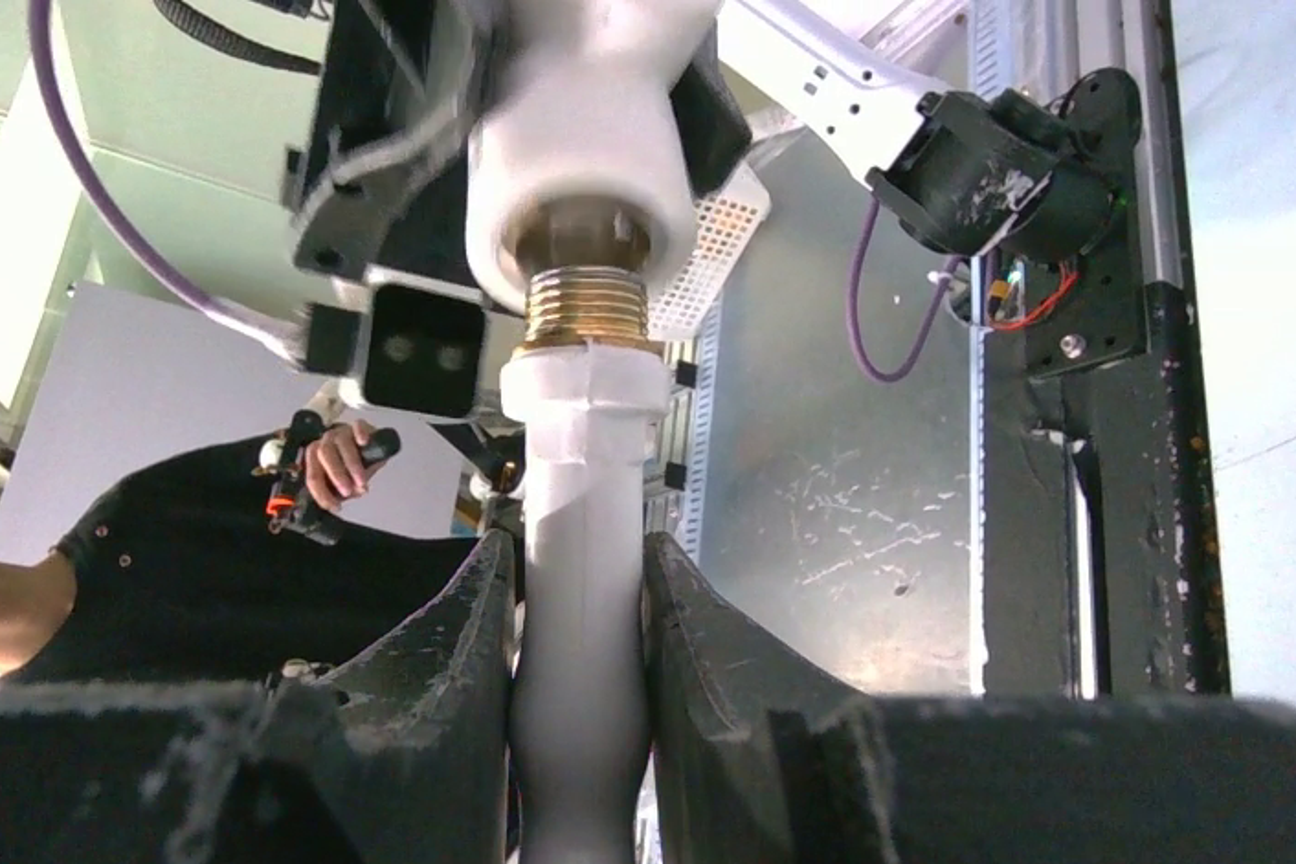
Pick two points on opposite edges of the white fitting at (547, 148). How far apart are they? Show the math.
True span ≈ 3.8 cm
Edge pixels: (471, 141), (681, 162)
Span in pixels = sqrt((681 - 471)^2 + (162 - 141)^2) = 211 px
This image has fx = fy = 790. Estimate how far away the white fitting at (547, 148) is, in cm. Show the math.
Distance = focal length * true span / span in pixels = 790 * 3.8 / 211 = 14.2 cm
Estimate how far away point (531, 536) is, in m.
0.126
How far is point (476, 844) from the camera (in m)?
0.086
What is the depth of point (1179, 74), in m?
0.469
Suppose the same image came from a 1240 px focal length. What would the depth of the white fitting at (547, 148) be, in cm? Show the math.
Distance = focal length * true span / span in pixels = 1240 * 3.8 / 211 = 22.3 cm
